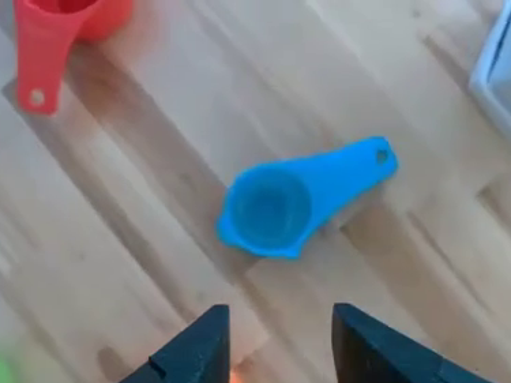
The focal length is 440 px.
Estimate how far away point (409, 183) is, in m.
0.324
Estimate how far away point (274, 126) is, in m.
0.329
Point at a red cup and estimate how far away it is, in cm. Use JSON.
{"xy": [55, 22], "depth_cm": 28.9}
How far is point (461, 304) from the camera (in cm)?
32.2
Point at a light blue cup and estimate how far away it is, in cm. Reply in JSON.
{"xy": [288, 195], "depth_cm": 31.4}
